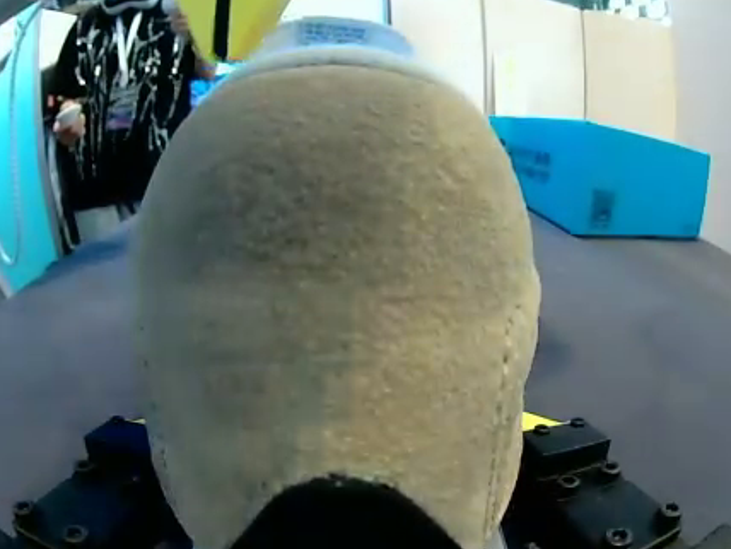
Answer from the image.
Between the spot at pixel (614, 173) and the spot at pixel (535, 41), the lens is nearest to the spot at pixel (614, 173).
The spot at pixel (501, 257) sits 6cm from the camera.
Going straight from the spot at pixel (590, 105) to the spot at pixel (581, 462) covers 275cm.
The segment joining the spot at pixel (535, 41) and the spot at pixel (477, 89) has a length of 61cm.
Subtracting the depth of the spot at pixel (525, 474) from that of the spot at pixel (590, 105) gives 190cm.
